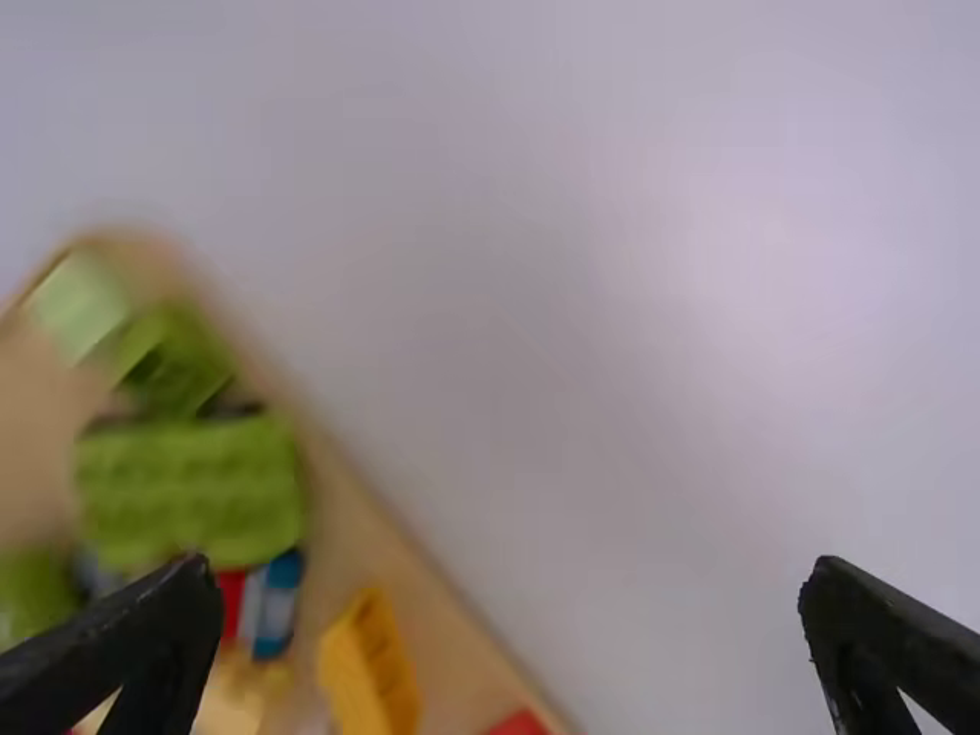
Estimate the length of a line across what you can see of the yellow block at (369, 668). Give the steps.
True size ≈ 3.6 cm
Opposite edges: (322, 684), (407, 656)
Size in pixels = √((407 - 322)² + (684 - 656)²) = 89 px
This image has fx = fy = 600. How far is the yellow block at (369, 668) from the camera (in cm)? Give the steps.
Depth = focal length × true size / size in pixels = 600 × 3.6 / 89 = 24.3 cm
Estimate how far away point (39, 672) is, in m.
0.06
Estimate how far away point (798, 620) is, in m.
0.23
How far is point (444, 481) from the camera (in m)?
0.24
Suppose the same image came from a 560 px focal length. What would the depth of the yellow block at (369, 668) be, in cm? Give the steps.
Depth = focal length × true size / size in pixels = 560 × 3.6 / 89 = 22.7 cm
